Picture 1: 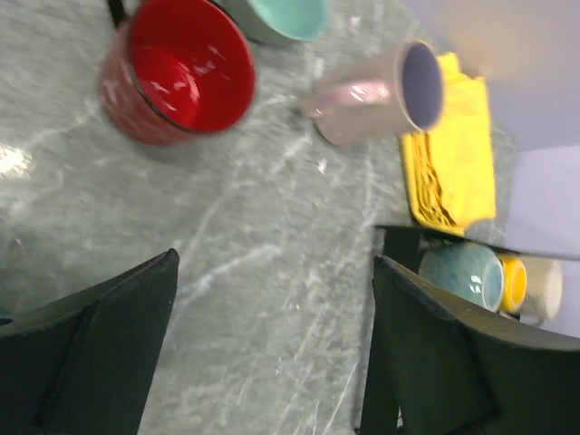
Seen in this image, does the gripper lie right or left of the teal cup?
left
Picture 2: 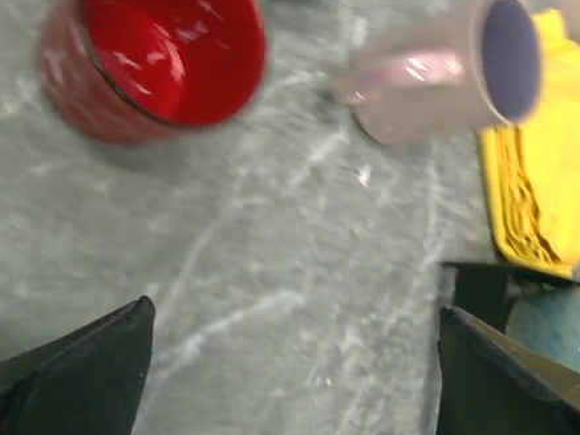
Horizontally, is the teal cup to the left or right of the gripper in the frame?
right
